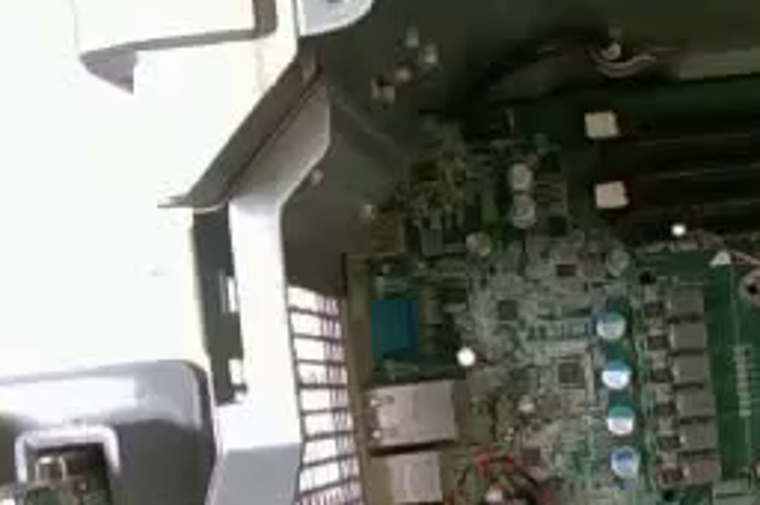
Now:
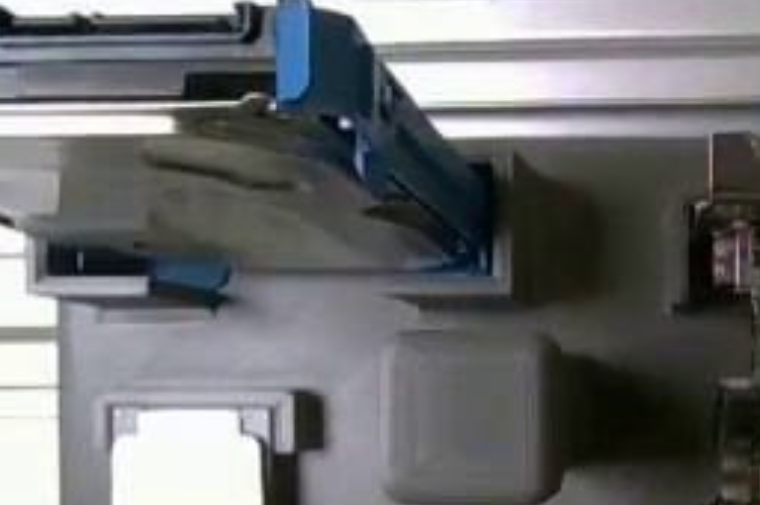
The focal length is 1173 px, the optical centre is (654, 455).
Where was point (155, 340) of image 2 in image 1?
out of view
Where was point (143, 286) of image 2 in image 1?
out of view
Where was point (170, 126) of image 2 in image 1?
out of view
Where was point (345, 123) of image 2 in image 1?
out of view
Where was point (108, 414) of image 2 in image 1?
out of view
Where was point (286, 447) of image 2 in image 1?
out of view
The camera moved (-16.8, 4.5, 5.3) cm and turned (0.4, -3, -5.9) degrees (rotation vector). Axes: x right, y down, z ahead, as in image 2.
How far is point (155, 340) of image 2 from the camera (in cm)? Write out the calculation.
Match in image 1: out of view, so can't triangulate
Depth by eye ≈ 33.7 cm
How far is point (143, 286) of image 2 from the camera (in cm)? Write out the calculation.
Match in image 1: out of view, so can't triangulate
Depth by eye ≈ 29.8 cm
